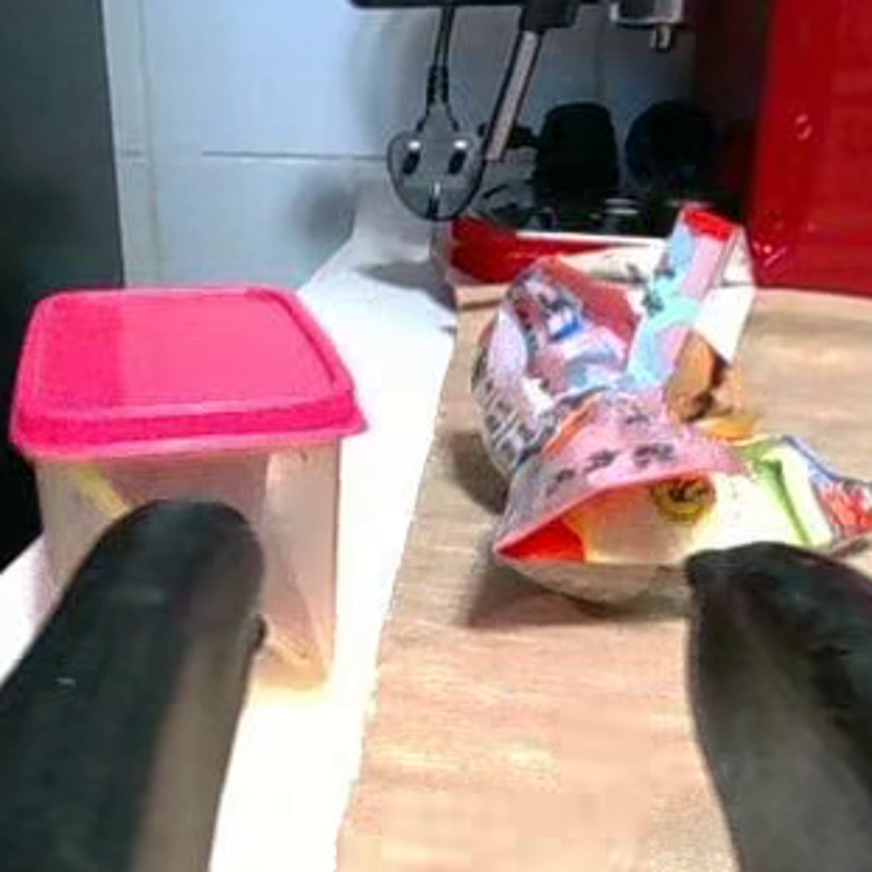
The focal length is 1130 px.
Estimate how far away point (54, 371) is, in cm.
21.6
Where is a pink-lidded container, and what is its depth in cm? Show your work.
Position in the image: (152, 393)
Opposite edges: (16, 443), (338, 488)
Span in the image = sqrt((338 - 16)^2 + (488 - 443)^2) = 325 px
True span: about 5.8 cm
Depth = focal length * true span / span in the image = 1130 * 5.8 / 325 = 20.2 cm
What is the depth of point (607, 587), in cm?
24.4
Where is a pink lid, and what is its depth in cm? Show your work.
Position in the image: (222, 346)
Opposite edges: (17, 378), (337, 361)
Span in the image = sqrt((337 - 17)^2 + (378 - 361)^2) = 320 px
True span: about 6.1 cm
Depth = focal length * true span / span in the image = 1130 * 6.1 / 320 = 21.5 cm
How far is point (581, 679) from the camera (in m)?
0.231
